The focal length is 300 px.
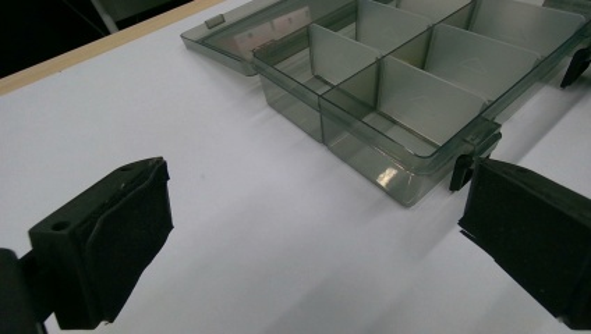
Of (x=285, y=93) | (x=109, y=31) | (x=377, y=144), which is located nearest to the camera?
(x=377, y=144)

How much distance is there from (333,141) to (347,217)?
1.77 inches

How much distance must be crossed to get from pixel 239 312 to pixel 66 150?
0.18 m

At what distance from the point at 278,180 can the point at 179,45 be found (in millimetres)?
211

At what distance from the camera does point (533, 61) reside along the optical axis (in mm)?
156

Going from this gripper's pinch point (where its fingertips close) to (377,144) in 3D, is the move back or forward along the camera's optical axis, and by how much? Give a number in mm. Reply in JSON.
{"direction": "forward", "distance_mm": 26}

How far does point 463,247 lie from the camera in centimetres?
13.9

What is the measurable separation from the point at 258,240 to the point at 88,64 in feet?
0.91

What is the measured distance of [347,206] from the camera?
161 millimetres

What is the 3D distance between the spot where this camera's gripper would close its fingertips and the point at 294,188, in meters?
0.06

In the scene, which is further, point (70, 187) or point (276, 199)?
point (70, 187)

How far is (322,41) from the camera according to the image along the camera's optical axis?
0.20m

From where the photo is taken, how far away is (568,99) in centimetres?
19.1

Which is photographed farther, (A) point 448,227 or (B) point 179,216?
(B) point 179,216

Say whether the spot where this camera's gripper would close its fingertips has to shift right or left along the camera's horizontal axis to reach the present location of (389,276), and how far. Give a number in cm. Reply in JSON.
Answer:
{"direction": "right", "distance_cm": 3.2}

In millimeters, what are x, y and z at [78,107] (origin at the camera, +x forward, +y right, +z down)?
(253, -182, -50)

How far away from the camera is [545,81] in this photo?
202 millimetres

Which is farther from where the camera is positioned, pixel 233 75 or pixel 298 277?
pixel 233 75

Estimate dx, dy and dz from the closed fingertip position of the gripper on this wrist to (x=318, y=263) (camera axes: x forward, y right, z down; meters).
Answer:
(0.031, 0.001, 0.040)

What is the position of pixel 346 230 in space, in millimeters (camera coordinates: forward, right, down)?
(152, 26, 32)

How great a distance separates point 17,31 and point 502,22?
162.5cm

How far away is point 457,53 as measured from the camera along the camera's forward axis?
0.18m

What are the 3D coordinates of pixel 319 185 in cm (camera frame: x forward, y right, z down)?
(17.2, 1.5, 1.1)

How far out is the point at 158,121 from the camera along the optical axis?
0.23m

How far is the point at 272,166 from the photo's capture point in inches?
7.33

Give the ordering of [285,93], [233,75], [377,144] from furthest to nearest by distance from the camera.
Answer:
[233,75] > [285,93] > [377,144]

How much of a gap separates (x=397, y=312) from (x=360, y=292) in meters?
0.02
